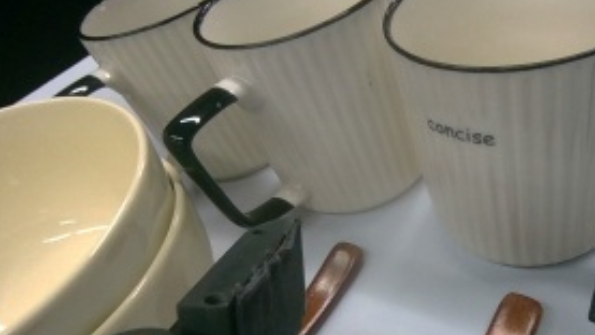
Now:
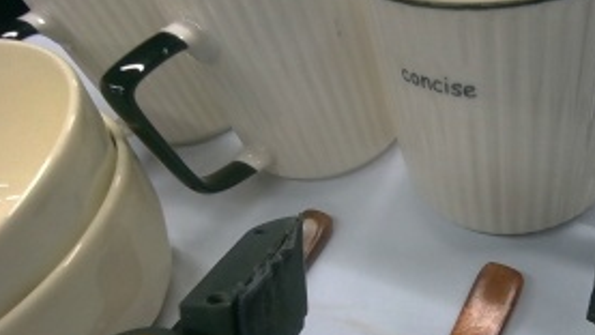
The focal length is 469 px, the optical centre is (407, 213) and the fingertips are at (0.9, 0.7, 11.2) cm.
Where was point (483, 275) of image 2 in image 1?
[504, 304]
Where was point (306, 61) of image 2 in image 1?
[340, 109]
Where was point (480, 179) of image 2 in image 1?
[500, 216]
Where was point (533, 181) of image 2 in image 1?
[550, 218]
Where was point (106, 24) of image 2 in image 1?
[164, 79]
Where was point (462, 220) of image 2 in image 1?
[484, 253]
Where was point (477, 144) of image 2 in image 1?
[497, 186]
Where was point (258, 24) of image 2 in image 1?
[299, 79]
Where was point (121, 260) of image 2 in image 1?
[177, 293]
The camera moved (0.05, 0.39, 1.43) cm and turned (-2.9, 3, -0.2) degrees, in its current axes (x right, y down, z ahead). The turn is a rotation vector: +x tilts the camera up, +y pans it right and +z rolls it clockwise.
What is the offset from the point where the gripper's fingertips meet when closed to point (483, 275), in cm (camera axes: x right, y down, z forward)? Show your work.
Match in image 1: (504, 304)
Lens distortion: small
With the camera's turn undone = (504, 304) rotated by (2.9, -3, 0.2) degrees = (478, 279)
Shift in x = 478 - 483 = -5 px, too small to triangulate
Depth by eye ≈ 16.5 cm
Right of the camera = (x - centre x) · depth / focal length = (483 - 407) · 16.5 / 469 = 2.7 cm
Down from the camera = (y - centre y) · depth / focal length = (275 - 213) · 16.5 / 469 = 2.2 cm
From the fingertips = (right, down, depth) - fingertips = (2.7, 2.2, 16.5) - (0.9, 0.7, 11.2) = (1.8, 1.5, 5.3) cm
Between the fingers? no
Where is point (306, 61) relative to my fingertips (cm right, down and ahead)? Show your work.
Match in image 1: (340, 109)
Lens distortion: small
With the camera's turn undone = (340, 109) rotated by (2.9, -3, 0.2) degrees = (314, 82)
Shift in y = 82 - 61 = 21 px
Pixels from centre = 82 - 213 = -131 px
Depth = (focal length · move down - pixels from centre · move ahead) / shift = (469 · 0.39 - (-131) · 1.43) / 21 = (182.91 - (-187.33)) / 21 = 370.24 / 21 = 17.6 cm
Right of the camera = (x - centre x) · depth / focal length = (306 - 407) · 17.6 / 469 = -3.8 cm
Down from the camera = (y - centre y) · depth / focal length = (61 - 213) · 17.6 / 469 = -5.7 cm
From the fingertips = (right, down, depth) - fingertips = (-3.8, -5.7, 17.6) - (0.9, 0.7, 11.2) = (-4.7, -6.4, 6.4) cm
Between the fingers? no
